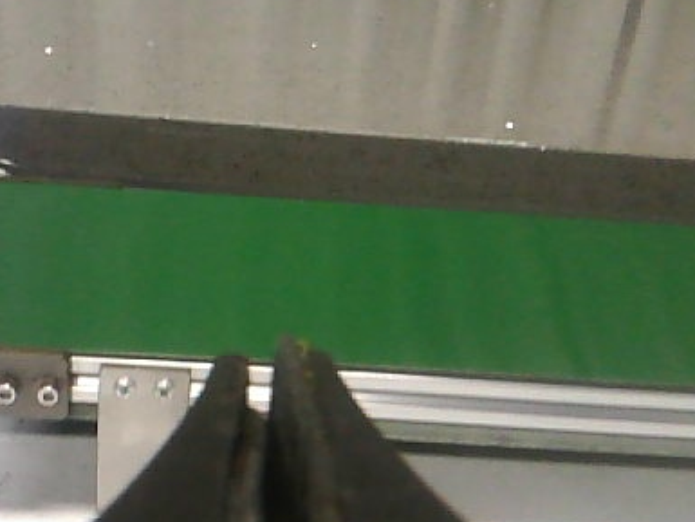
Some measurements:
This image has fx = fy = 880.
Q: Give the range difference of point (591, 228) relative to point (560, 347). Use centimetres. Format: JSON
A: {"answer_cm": 10.5}
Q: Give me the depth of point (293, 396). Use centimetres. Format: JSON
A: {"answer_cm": 10.7}
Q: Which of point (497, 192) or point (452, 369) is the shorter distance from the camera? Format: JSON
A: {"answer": "point (452, 369)"}
